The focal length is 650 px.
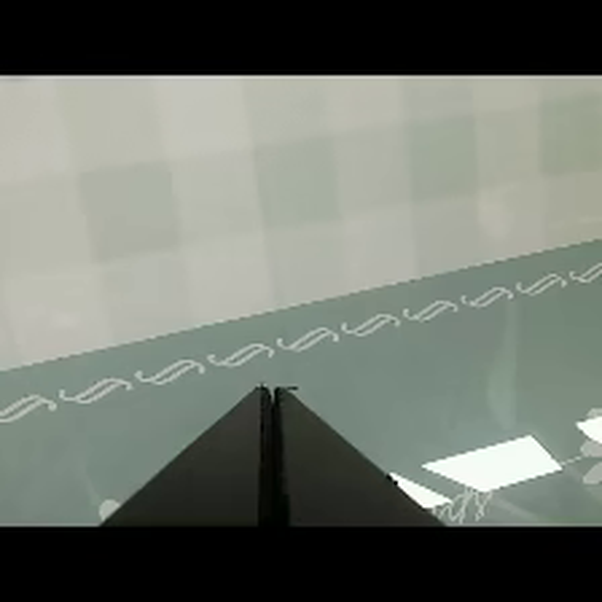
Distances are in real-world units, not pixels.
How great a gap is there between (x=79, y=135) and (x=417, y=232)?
0.554ft

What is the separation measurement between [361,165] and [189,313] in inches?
4.29

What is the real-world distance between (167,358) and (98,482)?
0.067m

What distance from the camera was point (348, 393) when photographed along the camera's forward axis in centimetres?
33.7

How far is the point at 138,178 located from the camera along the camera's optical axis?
0.281 metres

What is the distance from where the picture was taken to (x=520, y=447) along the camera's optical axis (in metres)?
0.379

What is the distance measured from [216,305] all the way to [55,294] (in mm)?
72

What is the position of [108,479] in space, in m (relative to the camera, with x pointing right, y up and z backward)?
(-0.081, -0.080, -0.305)

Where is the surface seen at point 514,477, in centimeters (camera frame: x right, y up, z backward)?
(13.9, -9.8, -38.2)

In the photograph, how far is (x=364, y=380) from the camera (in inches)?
13.32

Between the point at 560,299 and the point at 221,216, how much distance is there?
0.202 meters

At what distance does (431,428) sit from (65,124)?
241mm

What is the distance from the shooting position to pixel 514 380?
36.8 centimetres

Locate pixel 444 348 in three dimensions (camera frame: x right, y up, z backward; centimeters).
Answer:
(8.9, -2.0, -34.9)

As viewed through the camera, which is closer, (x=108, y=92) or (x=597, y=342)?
(x=108, y=92)

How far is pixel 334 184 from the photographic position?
310 mm

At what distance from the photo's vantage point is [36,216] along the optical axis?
27.2 centimetres

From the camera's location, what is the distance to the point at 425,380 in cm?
35.0

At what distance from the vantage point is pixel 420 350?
345 mm
